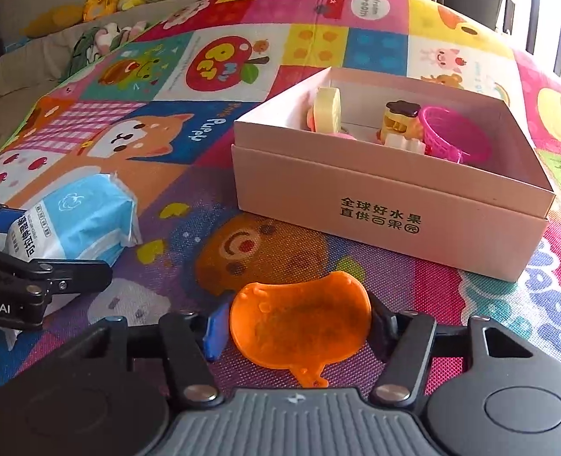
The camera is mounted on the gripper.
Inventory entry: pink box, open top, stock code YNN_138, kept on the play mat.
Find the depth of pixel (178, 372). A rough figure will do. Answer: 64 millimetres
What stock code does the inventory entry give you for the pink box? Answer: YNN_138
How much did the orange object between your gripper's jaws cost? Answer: I can't tell its price from the photo.
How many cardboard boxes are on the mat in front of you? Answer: Just one
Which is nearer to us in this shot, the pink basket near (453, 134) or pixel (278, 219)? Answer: Pixel (278, 219)
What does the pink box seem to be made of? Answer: It seems to be made of cardboard.
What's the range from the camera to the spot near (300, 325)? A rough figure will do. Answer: 118 millimetres
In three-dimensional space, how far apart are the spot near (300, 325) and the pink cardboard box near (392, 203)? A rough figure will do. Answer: 96 millimetres
